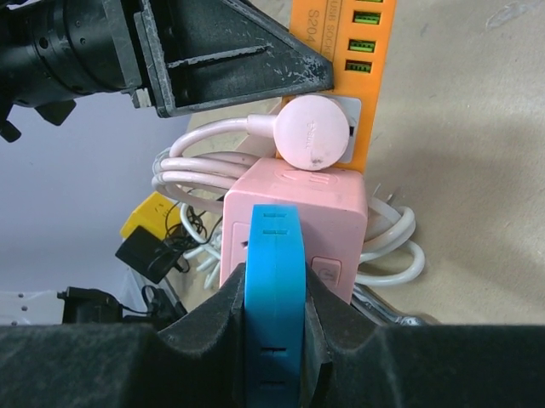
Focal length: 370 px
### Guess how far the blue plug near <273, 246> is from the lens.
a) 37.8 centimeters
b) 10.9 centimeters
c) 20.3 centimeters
b

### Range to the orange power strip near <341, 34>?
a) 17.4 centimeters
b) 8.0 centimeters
a

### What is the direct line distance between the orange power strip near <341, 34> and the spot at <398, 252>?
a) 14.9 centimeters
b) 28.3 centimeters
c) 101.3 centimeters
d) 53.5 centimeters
a

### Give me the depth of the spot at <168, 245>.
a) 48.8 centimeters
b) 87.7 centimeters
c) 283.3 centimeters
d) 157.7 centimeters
a

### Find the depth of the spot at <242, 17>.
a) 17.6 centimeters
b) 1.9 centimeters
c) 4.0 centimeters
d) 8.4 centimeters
a

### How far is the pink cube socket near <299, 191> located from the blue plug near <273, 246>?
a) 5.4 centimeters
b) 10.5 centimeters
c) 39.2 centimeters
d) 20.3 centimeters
a

